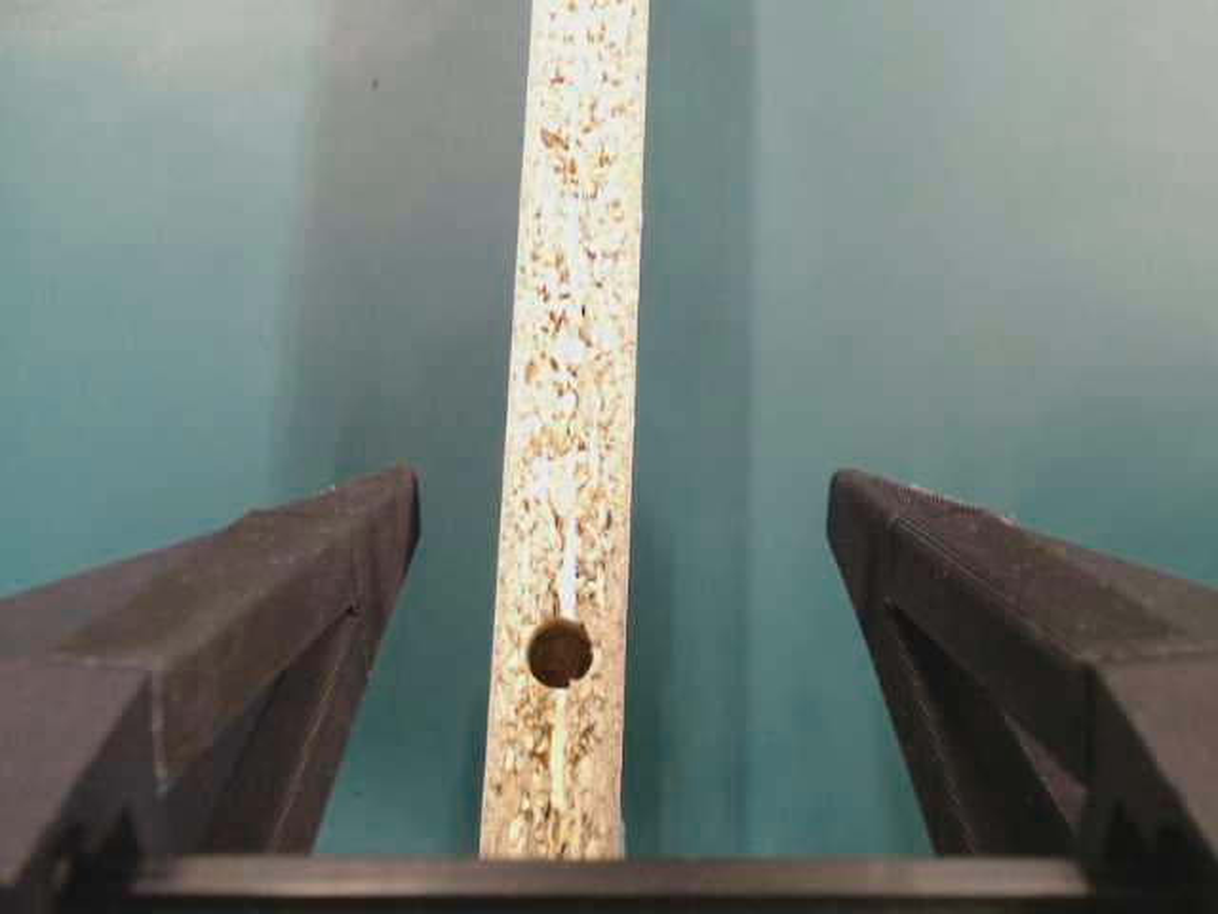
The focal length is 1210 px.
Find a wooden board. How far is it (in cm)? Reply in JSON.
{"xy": [573, 381], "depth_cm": 14.1}
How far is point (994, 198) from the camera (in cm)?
20.1
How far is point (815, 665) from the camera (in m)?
0.18
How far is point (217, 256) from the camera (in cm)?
19.7
